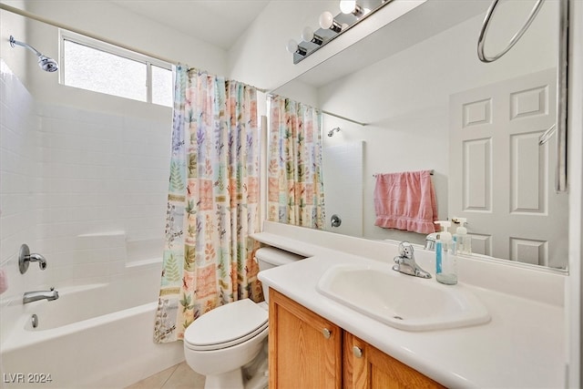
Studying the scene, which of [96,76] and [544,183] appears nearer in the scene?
[544,183]

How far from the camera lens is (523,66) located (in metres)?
0.76

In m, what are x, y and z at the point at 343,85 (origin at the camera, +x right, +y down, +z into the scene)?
(0.32, -0.67, 1.38)

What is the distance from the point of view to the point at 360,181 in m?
1.31

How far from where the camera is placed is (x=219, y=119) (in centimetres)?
164

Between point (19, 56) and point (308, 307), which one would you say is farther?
point (19, 56)

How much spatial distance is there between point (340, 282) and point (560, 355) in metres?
0.56

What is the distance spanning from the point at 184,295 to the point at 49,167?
4.89 feet

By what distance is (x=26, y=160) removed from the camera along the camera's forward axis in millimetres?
1525

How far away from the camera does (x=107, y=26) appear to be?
6.17ft

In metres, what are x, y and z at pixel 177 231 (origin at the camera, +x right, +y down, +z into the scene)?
(-0.75, 0.24, 1.48)

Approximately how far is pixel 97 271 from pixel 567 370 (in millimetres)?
2552

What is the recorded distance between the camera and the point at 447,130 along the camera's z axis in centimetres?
94

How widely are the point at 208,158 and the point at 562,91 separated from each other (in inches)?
62.7

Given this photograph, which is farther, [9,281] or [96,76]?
[96,76]

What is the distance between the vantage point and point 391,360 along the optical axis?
538mm

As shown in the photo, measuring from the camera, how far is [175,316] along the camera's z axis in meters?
1.48

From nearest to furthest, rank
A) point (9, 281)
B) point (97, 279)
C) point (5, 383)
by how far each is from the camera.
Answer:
point (5, 383) < point (9, 281) < point (97, 279)

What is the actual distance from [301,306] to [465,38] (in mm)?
1192

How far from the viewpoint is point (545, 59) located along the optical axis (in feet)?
2.37

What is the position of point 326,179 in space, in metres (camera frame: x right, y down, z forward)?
(0.24, -0.11, 1.55)

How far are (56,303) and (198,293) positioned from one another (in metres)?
1.07

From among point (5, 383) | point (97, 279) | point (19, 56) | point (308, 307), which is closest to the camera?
point (308, 307)
